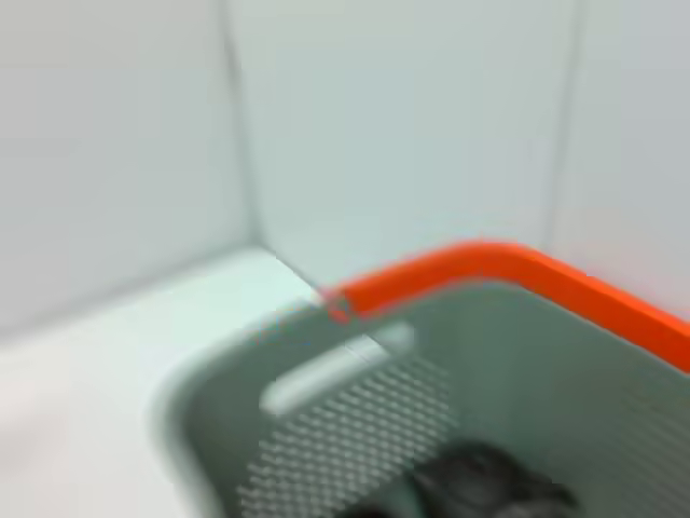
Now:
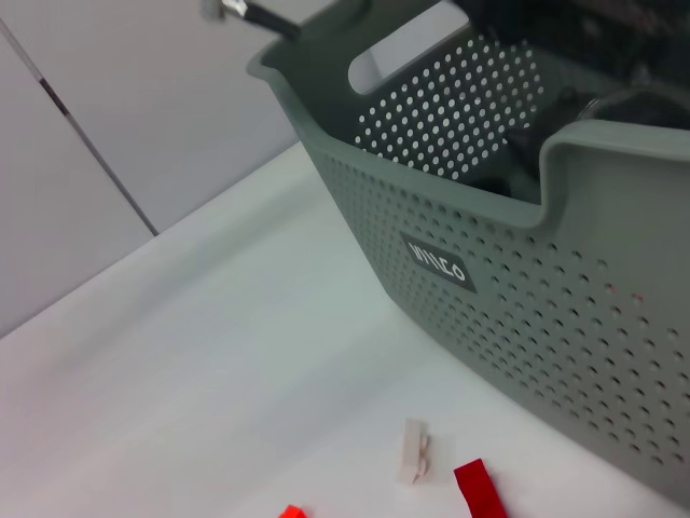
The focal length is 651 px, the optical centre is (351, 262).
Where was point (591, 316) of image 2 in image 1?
out of view
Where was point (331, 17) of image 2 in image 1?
[268, 347]
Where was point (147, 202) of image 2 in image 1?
out of view
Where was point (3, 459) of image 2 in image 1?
out of view
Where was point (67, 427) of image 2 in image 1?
out of view
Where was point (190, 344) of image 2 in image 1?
out of view
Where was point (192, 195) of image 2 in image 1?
out of view
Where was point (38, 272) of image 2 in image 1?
out of view
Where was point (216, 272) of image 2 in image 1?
[2, 480]
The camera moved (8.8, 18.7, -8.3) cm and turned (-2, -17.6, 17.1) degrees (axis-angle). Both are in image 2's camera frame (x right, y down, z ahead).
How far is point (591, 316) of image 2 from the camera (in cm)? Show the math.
Same point in image 1: out of view, so can't triangulate
Depth: about 23.0 cm
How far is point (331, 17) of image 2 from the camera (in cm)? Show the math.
Same point in image 1: (268, 347)
Lens distortion: small
Corrected for the turn = (268, 347) rotated by (2, 17.6, -17.1) degrees = (492, 316)
Disparity in y = 316 - 17 = 299 px
Pixels from centre = 316 - 262 = 54 px
Depth = (focal length * move down - pixels from centre * move ahead) / disparity = (651 * 18.7 - 54 * (-8.3)) / 299 = (12173.7 - (-448.2)) / 299 = 12621.9 / 299 = 42.2 cm
